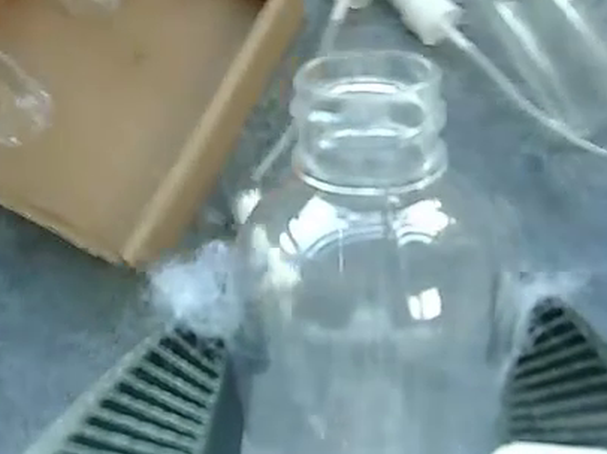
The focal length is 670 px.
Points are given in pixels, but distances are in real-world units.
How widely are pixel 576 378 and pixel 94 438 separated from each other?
67 mm

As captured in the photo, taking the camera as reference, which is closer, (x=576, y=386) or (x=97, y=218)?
(x=576, y=386)

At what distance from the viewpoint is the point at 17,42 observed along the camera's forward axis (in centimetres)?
34.0

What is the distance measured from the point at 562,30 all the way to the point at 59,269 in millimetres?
259

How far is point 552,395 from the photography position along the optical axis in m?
0.099

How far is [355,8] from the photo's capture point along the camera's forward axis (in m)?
0.322

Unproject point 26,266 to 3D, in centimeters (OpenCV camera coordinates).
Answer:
(-12.8, 1.8, 32.1)

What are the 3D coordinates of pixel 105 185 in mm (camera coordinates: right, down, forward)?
(-94, -20, 323)

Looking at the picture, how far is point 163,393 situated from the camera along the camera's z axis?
101 mm

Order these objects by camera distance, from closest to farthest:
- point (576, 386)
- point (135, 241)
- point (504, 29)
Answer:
point (576, 386) → point (135, 241) → point (504, 29)

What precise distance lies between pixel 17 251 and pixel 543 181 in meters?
0.244

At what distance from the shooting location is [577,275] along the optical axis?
0.943 ft

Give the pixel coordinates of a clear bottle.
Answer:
(364, 208)

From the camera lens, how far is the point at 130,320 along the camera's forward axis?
12.19 inches

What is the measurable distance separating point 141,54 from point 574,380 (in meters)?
0.284

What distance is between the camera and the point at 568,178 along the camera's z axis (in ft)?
0.970

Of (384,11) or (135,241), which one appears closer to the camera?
(135,241)

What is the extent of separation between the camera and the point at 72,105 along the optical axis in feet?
1.089
